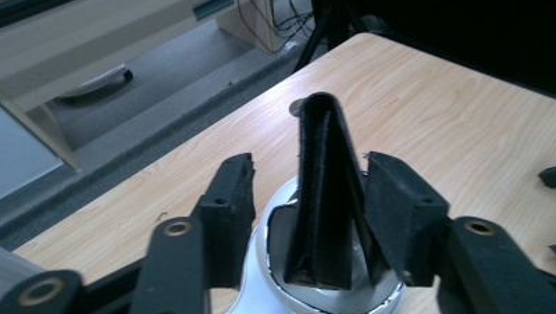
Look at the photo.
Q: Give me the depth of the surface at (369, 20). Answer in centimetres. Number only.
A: 135.6
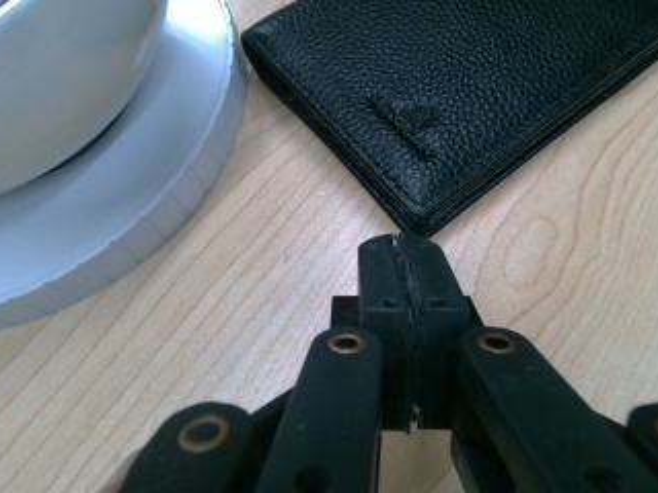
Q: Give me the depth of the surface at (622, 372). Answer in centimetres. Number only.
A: 11.3
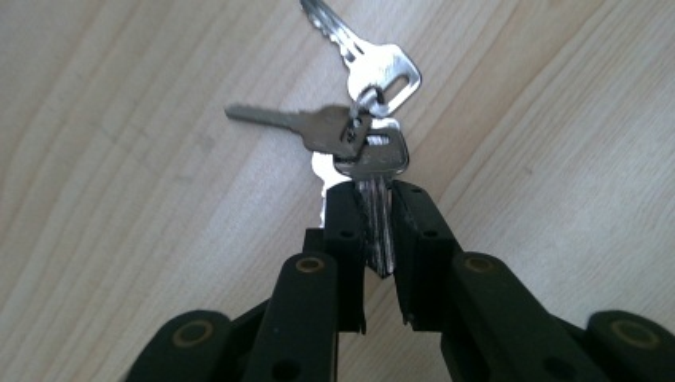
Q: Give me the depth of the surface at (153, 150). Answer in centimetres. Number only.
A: 12.9
